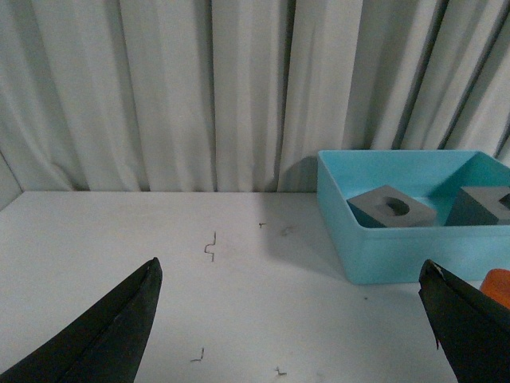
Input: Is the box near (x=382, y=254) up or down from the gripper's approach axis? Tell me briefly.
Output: Go down.
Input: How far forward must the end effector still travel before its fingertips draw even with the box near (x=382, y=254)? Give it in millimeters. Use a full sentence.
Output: The along-axis distance from the fingertips to the box near (x=382, y=254) works out to 234 millimeters.
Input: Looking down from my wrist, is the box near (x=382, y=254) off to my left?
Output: No
